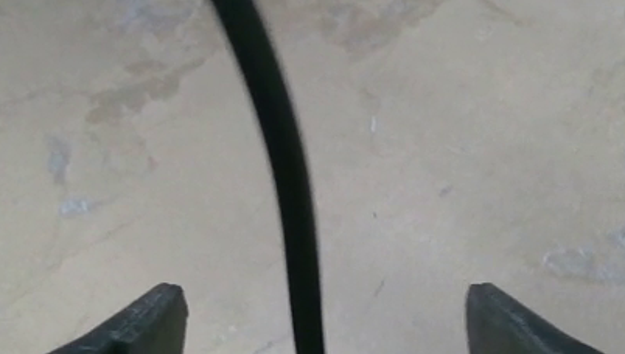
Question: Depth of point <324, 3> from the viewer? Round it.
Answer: 15 inches.

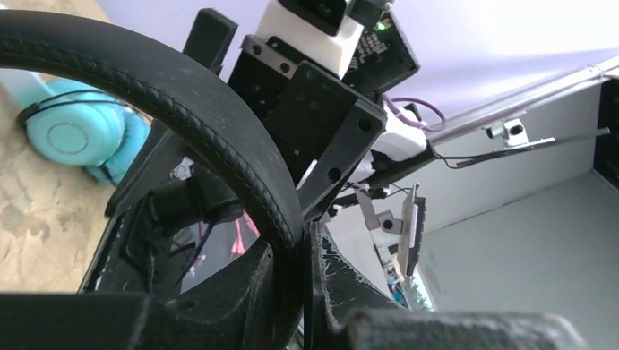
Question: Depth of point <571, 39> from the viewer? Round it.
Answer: 32 inches.

